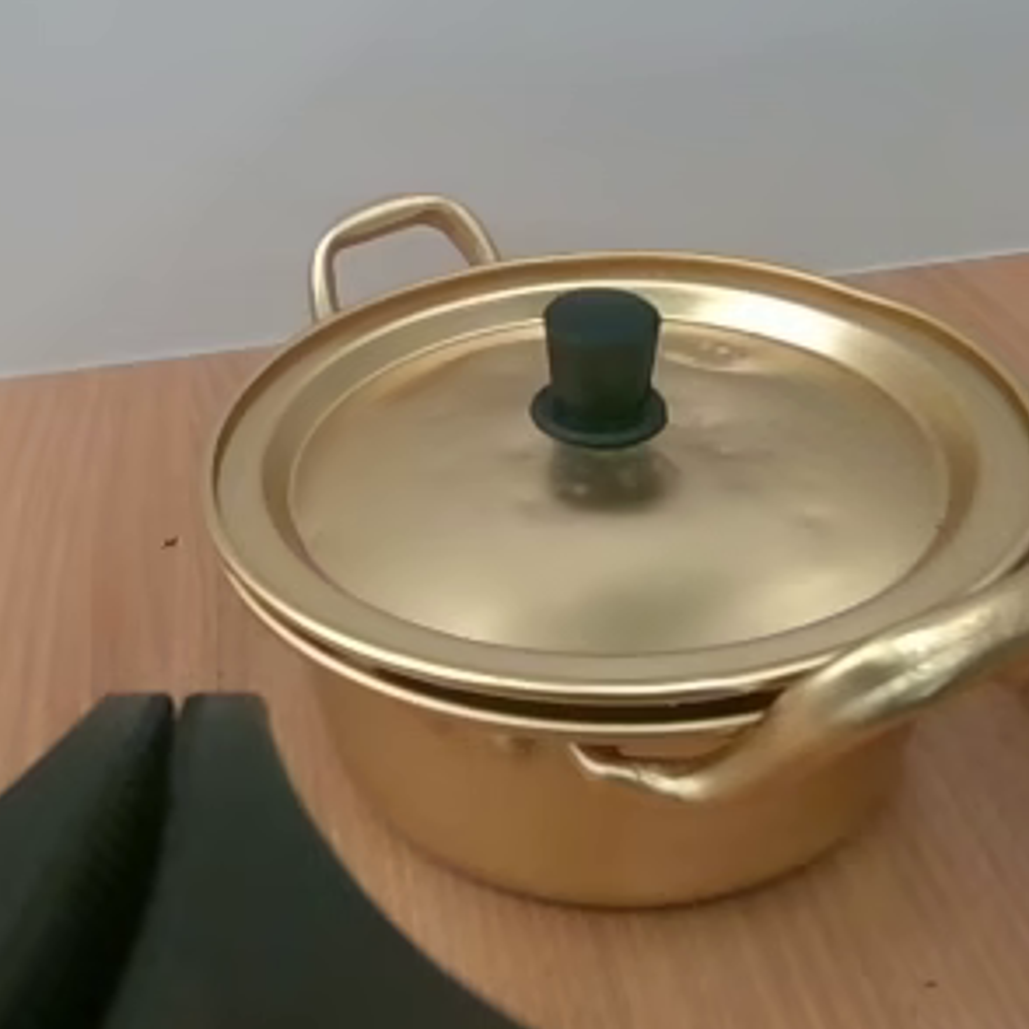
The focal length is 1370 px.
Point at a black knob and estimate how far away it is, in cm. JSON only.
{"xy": [600, 400], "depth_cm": 27.3}
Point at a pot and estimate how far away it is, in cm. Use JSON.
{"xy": [624, 540], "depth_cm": 25.5}
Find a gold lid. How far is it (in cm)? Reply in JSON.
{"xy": [848, 467], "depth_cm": 27.0}
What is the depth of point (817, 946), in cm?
25.9
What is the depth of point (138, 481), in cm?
43.4
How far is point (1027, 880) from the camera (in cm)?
26.6
